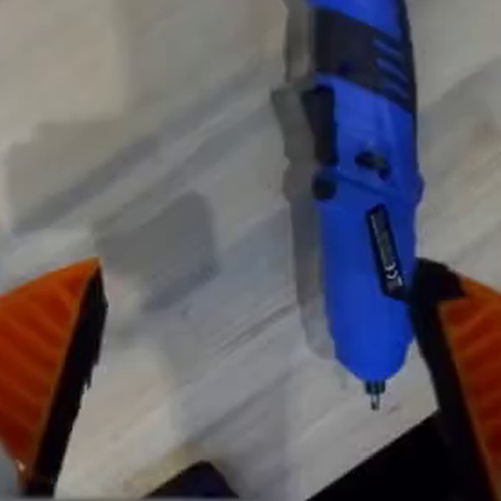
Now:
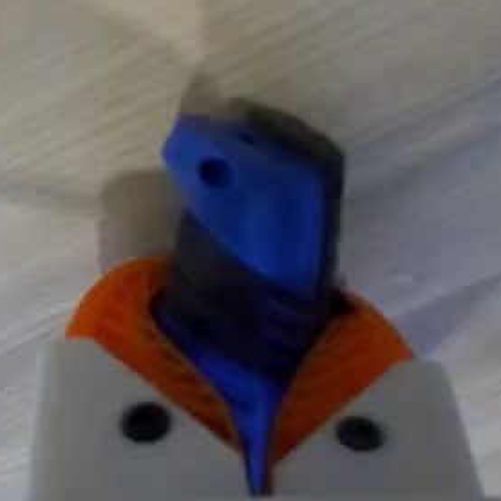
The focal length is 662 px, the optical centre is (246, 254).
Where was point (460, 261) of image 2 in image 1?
[452, 62]
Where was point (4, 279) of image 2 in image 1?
[186, 99]
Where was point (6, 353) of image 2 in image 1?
[186, 160]
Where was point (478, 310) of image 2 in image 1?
[469, 99]
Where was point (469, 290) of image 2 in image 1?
[461, 84]
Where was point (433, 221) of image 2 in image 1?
[431, 34]
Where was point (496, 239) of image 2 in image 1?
[469, 44]
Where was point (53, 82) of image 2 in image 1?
out of view
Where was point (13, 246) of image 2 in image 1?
[192, 73]
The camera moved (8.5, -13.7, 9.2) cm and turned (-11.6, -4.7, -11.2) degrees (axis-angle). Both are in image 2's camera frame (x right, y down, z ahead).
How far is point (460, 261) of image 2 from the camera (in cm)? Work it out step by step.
Match in image 1: (452, 62)
Lens distortion: small
With the camera's turn undone = (452, 62) rotated by (11.6, 4.7, 11.2) degrees = (584, -47)
Parallax in y = -47 - 261 = -308 px
Pixels from centre = -47 - 254 = -301 px
Depth = (focal length · move down - pixels from centre · move ahead) / parallax = (662 · (-13.7) - (-301) · 9.2) / (-308) = (-9069.4 - (-2769.2)) / (-308) = -6300.2 / (-308) = 20.5 cm
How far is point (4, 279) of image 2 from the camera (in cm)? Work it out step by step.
Match in image 1: (186, 99)
Lens distortion: small
With the camera's turn undone = (186, 99) rotated by (11.6, 4.7, 11.2) degrees = (285, -54)
Parallax in y = -54 - 279 = -333 px
Pixels from centre = -54 - 254 = -308 px
Depth = (focal length · move down - pixels from centre · move ahead) / parallax = (662 · (-13.7) - (-308) · 9.2) / (-333) = (-9069.4 - (-2833.6)) / (-333) = -6235.8 / (-333) = 18.7 cm
